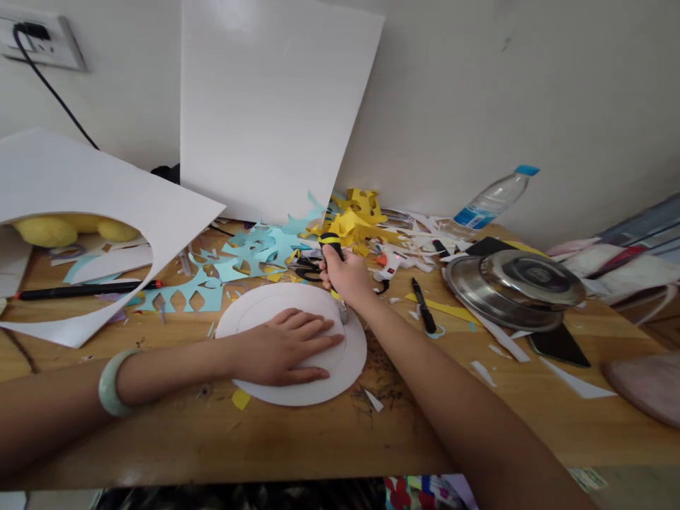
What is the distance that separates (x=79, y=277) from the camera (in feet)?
0.759

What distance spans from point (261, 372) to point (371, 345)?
155 millimetres

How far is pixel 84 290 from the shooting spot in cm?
23.0

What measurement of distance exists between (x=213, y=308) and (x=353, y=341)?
0.191 metres

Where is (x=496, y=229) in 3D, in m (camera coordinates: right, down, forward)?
(0.429, -0.094, 0.742)

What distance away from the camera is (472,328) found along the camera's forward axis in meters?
0.388

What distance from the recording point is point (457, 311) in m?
0.407

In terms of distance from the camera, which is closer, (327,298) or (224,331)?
(224,331)

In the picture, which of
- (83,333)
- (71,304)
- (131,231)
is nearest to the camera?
(83,333)

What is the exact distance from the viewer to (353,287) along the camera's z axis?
0.951 ft

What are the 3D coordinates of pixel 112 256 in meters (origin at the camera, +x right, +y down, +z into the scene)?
(-0.332, 0.003, 0.269)

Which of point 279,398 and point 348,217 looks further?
point 348,217

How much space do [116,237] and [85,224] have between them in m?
0.043

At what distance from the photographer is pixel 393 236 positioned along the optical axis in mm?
522

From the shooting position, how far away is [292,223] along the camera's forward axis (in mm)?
397

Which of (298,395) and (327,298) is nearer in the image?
(298,395)

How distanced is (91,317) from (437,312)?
46.6 centimetres

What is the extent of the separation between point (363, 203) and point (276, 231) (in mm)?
217

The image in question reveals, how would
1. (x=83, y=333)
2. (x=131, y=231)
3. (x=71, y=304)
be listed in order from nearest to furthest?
(x=83, y=333) → (x=71, y=304) → (x=131, y=231)

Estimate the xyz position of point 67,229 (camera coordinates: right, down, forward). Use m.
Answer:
(-0.373, -0.046, 0.239)

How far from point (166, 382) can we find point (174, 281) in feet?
0.587

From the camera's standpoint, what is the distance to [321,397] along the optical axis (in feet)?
0.776

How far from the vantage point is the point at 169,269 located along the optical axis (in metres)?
0.297
